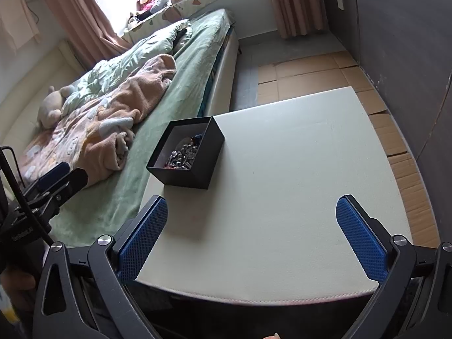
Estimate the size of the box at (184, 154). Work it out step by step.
Actual span ≈ 13.0 cm
Edge pixels: (174, 185), (197, 117)
Span in pixels = √((197 − 174)² + (185 − 117)²) = 72 px
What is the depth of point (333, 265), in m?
0.19
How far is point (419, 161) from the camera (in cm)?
58.3
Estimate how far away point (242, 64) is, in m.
1.52
